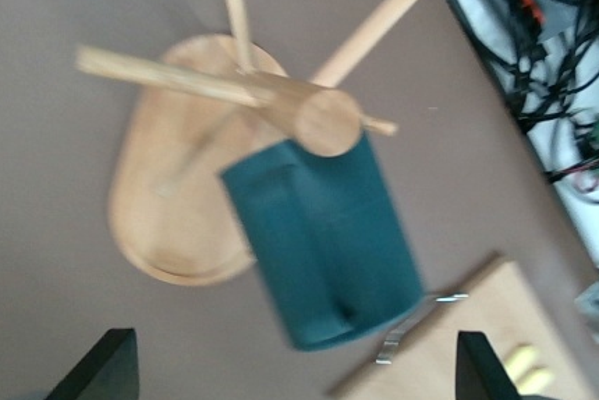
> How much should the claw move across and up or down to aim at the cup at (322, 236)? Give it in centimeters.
0.7 cm right and 2.2 cm up in the gripper's frame.
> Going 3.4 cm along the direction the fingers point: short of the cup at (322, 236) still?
yes
